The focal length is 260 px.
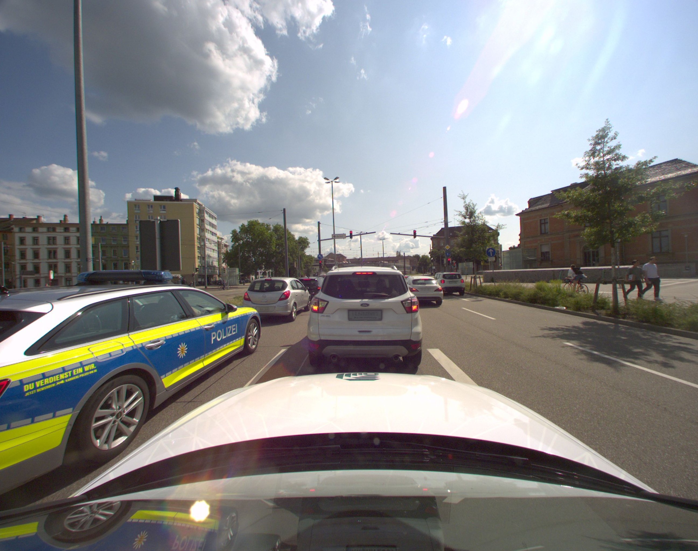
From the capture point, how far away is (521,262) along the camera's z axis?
119ft

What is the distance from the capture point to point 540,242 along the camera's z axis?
4260 cm

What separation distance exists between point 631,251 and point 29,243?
118 meters

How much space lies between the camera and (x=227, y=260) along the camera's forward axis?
76633 millimetres

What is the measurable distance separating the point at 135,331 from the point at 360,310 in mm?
2570

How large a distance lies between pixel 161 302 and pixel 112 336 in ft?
4.10

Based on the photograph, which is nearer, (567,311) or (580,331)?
(580,331)

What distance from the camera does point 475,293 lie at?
17871 mm

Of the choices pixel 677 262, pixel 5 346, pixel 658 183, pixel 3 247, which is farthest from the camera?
pixel 3 247

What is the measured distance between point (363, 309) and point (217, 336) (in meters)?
2.17

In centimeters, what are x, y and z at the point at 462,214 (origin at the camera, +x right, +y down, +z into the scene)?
(835, -450, 2001)

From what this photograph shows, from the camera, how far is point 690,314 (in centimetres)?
631

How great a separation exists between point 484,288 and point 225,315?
16981mm

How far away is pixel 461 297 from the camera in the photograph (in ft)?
52.5

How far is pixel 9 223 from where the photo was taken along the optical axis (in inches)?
2596

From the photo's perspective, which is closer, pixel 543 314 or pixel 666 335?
pixel 666 335

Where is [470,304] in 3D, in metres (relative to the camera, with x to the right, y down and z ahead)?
(5.72, 1.46, 12.79)

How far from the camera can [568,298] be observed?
32.8 feet

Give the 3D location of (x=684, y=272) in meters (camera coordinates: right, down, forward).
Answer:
(31.01, -0.18, 24.53)

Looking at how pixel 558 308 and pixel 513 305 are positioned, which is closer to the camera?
pixel 558 308

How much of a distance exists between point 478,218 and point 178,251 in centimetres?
1911

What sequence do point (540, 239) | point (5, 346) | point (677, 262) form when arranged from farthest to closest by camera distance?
point (540, 239) → point (677, 262) → point (5, 346)

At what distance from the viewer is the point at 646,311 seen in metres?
7.23
